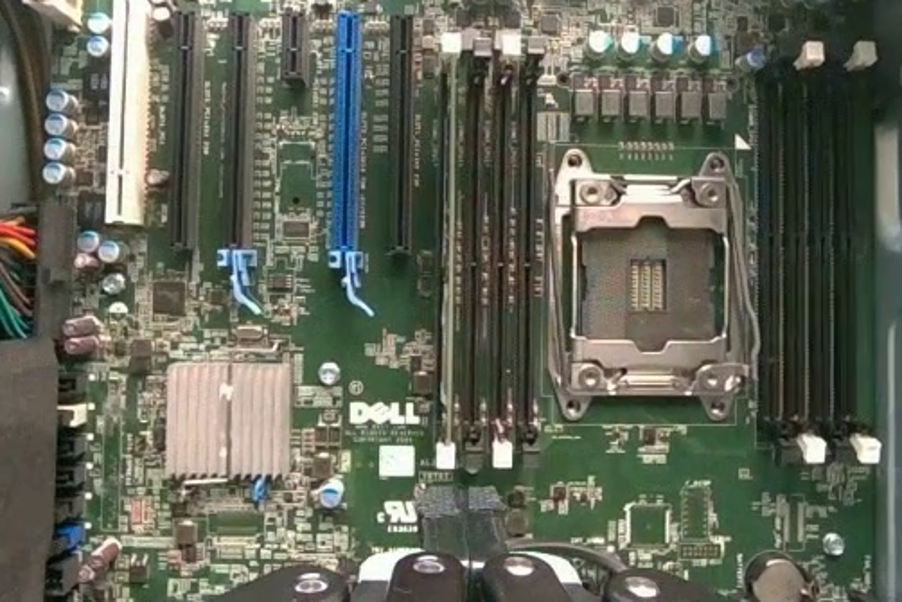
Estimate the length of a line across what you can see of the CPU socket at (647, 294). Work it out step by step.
Actual size ≈ 8.4 cm
Edges: (647, 177), (647, 396)
Apparent size = 396 − 177 = 219 px
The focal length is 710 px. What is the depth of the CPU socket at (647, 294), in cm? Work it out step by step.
Depth = focal length × actual size / apparent size = 710 × 8.4 / 219 = 27.2 cm
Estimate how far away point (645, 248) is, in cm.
27.3
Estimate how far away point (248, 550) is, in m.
0.27
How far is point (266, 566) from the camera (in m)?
0.27
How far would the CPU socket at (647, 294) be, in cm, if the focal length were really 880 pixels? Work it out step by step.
Depth = focal length × actual size / apparent size = 880 × 8.4 / 219 = 33.8 cm
